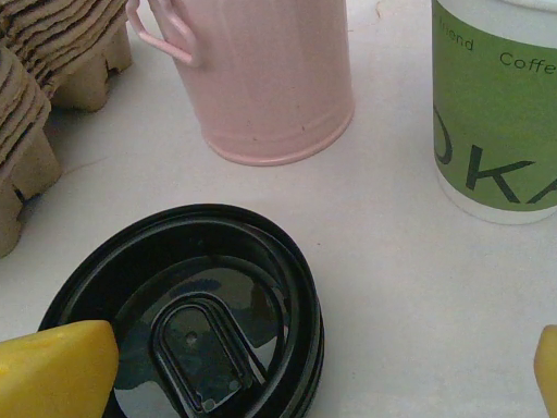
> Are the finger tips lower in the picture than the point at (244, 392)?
no
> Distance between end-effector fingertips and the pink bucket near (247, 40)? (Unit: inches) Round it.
5 in
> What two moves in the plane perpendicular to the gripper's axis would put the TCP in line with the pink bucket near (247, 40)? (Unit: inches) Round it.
left: 1 in, up: 2 in
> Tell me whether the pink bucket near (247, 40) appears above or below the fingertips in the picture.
above
